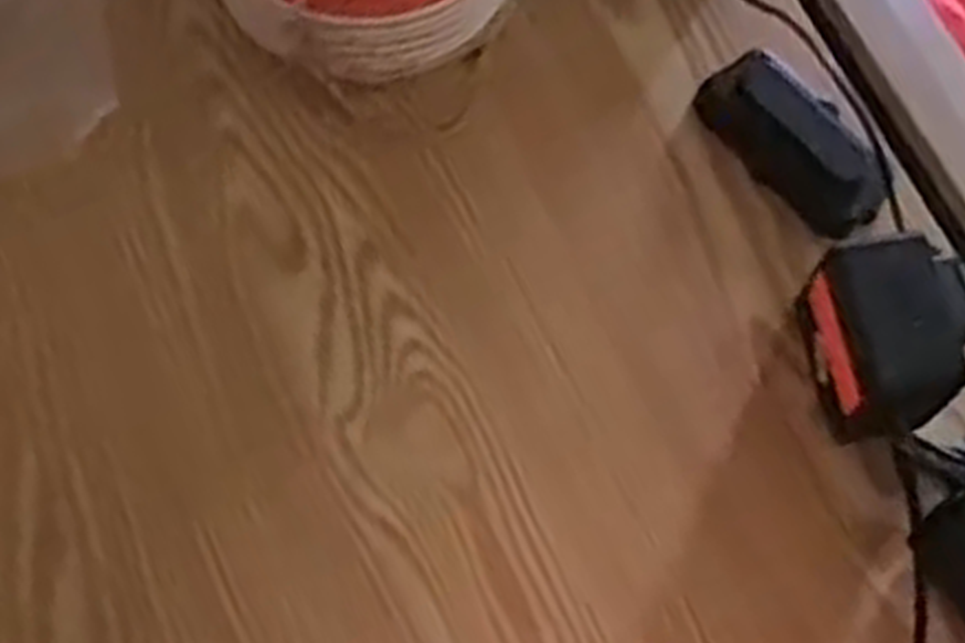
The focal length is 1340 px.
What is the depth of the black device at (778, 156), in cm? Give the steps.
Edges: (720, 68), (873, 221)
True size ≈ 11.2 cm
Apparent size = √((873 − 720)² + (221 − 68)²) = 216 px
Distance = focal length × true size / apparent size = 1340 × 11.2 / 216 = 69.5 cm
